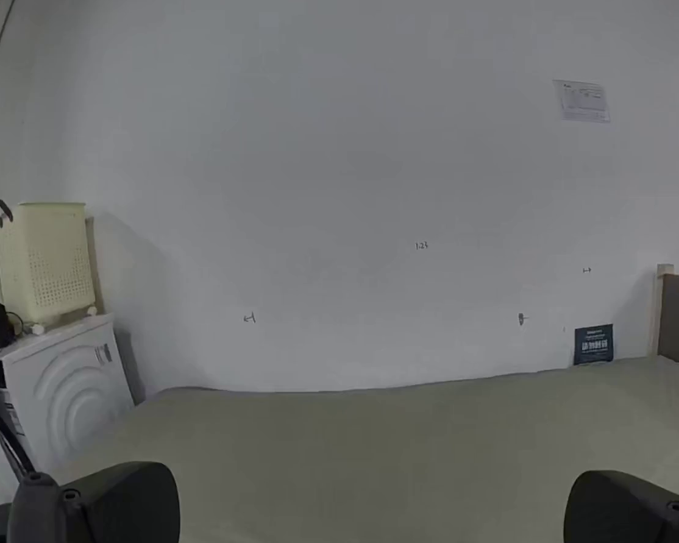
If I'm looking through this camera, how far away is point (447, 32), in inches? Number only. Answer: 40.5
If I'm looking through this camera, how far away is point (241, 398), in inches? Number only. Answer: 45.8
If I'm looking through this camera, how far away is point (268, 329), in inches? Number only. Answer: 48.9
If I'm looking through this camera, how far away is point (521, 325), in inches? Number only. Answer: 42.7
If I'm looking through this camera, how far away is point (433, 462), in inches? Number only. Answer: 25.8
If I'm looking through this camera, how far away is point (518, 261), in inches? Number only. Answer: 42.2
